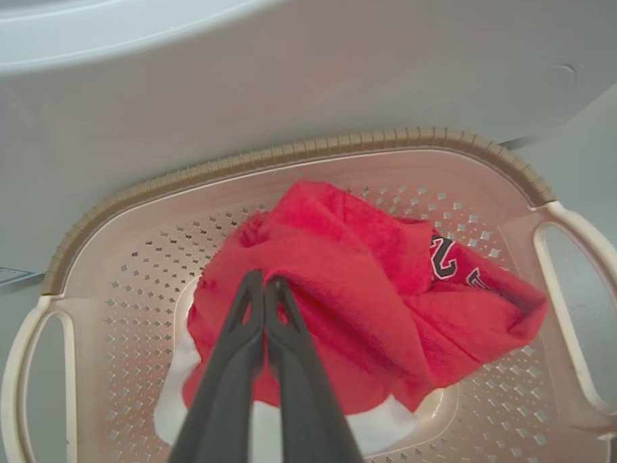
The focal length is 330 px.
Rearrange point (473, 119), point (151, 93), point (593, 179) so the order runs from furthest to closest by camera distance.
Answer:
point (593, 179) → point (473, 119) → point (151, 93)

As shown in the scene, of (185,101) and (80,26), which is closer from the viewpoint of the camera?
(80,26)

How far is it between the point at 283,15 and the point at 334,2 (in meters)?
0.020

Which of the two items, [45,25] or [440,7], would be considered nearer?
[45,25]

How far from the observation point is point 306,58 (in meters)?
0.154

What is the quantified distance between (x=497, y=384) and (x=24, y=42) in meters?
0.270

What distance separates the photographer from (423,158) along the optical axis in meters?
0.191

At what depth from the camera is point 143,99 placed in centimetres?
14.5

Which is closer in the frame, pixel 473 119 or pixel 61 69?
pixel 61 69

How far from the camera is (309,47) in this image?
5.82 inches

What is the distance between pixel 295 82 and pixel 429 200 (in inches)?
4.01

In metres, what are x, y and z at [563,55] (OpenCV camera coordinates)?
(0.153, -0.106, 0.218)

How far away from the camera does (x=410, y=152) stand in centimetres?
19.0

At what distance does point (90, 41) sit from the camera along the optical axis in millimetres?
108

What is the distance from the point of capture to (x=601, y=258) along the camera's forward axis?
5.43 inches

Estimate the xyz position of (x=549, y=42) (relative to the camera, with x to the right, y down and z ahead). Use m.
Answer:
(0.133, -0.104, 0.199)

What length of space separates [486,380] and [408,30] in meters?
0.191

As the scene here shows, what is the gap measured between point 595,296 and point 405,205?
26.5 cm

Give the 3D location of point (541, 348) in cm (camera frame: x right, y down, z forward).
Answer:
(11.4, 5.8, 17.4)

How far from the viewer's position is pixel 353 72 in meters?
0.175

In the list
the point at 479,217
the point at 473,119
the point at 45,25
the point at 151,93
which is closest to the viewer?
the point at 45,25

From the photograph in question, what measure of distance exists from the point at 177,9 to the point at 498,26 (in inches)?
5.98

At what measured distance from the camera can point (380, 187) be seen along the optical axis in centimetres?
21.1
